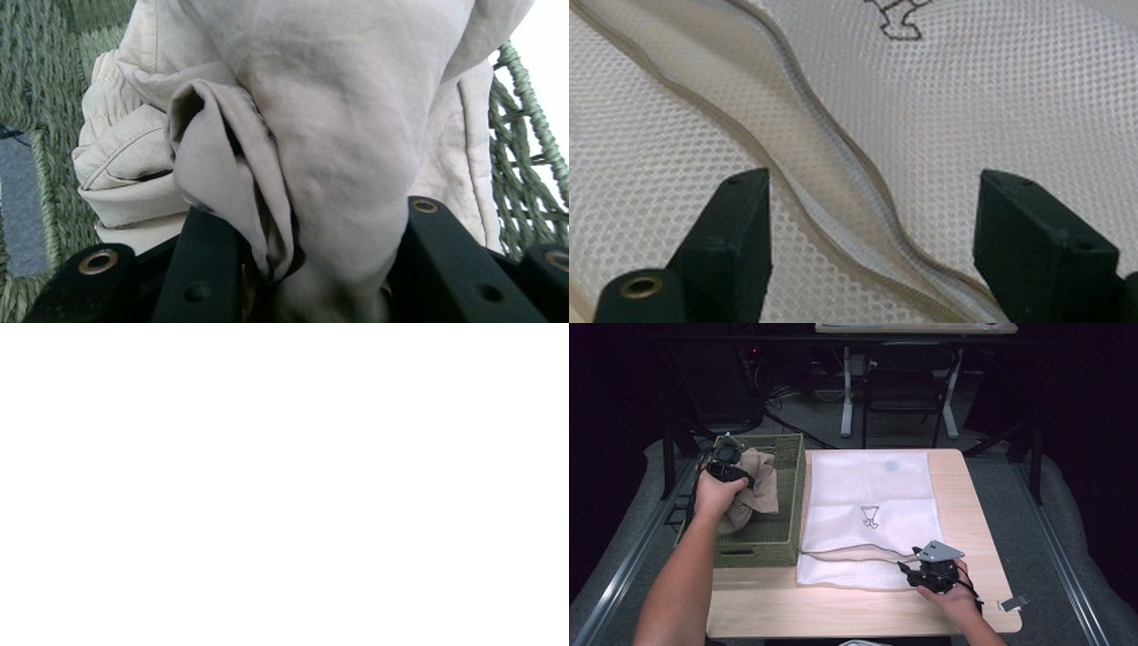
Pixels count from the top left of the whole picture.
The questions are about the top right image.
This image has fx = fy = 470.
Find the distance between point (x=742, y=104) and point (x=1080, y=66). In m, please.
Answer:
About 0.161 m.
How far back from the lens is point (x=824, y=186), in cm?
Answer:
17.8 cm from the camera.
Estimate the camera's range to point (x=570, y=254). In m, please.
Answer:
Its depth is about 0.147 m.
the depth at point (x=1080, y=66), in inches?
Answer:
9.1 in or so.
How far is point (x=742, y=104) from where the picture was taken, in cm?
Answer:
Approximately 19.9 cm.
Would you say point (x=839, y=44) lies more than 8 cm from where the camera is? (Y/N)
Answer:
Y
